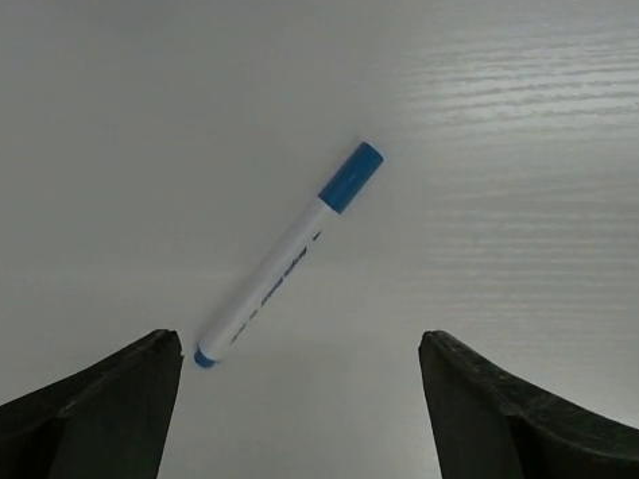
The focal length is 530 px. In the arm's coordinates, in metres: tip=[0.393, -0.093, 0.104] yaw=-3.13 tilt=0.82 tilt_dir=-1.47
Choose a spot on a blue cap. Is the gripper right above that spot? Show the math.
Blue cap: at (343, 188)
Where the gripper would land: (323, 303)
Offset right in the image ~ 0.010 m
Offset up in the image ~ 0.050 m
Image right, in the arm's axes = (cos(yaw), sin(yaw)) = (cos(-3.13), sin(-3.13)) = (-1.000, -0.012)
Image up, in the arm's axes = (-sin(yaw), cos(yaw)) = (0.012, -1.000)
Move = offset right * image right + offset up * image up = 0.010 * (-1.000, -0.012) + 0.050 * (0.012, -1.000) = (-0.009, -0.050) m
New position = tip + move = (0.393, -0.093) + (-0.009, -0.050) = (0.384, -0.143) m
Distance to move = sqrt((-0.009)**2 + (-0.050)**2) = 0.051 m
Lined up (within 0.02 m)? 0.051 >= 0.02, so no
